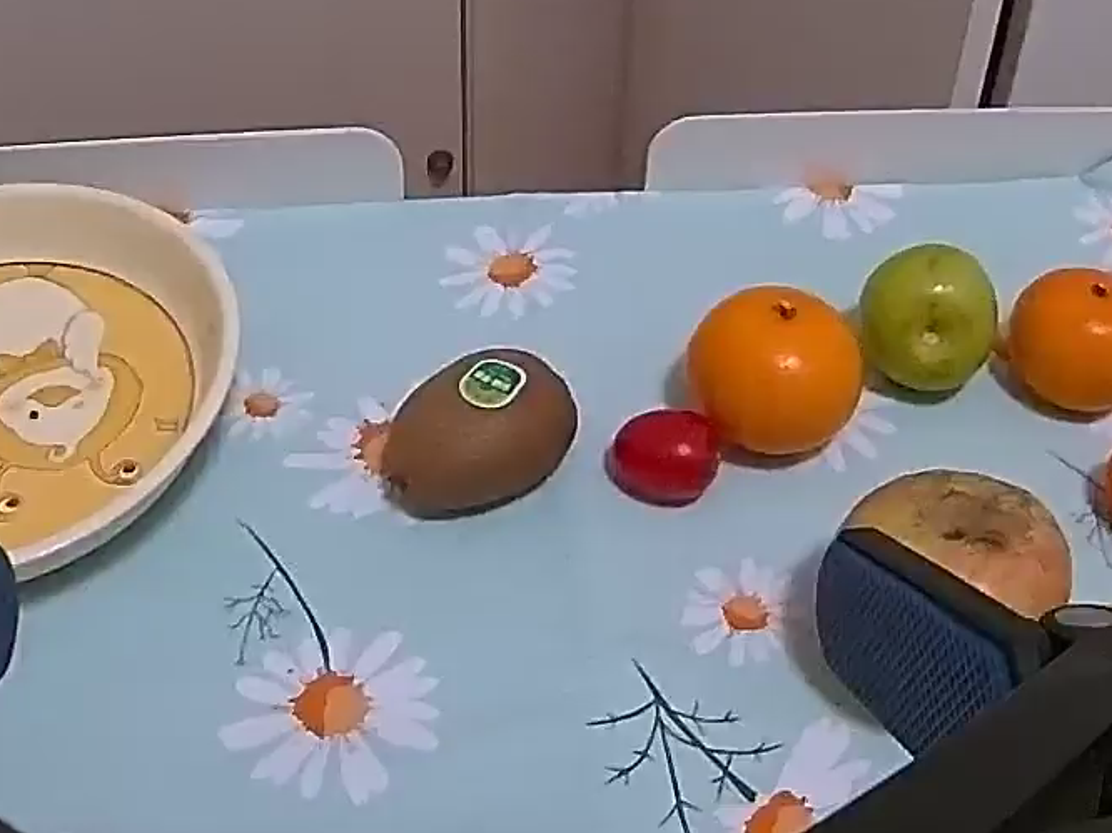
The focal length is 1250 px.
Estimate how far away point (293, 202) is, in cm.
52.9
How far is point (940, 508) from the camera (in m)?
0.326
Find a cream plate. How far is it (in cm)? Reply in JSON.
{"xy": [17, 361], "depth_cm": 45.6}
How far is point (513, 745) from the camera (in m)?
0.336
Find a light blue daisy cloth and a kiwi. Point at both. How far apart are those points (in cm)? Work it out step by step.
Light blue daisy cloth: pixel (296, 685), depth: about 35.5 cm
Kiwi: pixel (491, 421), depth: about 39.1 cm
Difference in the image plane: about 9.6 cm
Depth difference = 39.1 - 35.5 = 3.6 cm
Distance = sqrt(difference in the image plane^2 + depth difference^2) = sqrt(9.6^2 + 3.6^2) = 10.3 cm
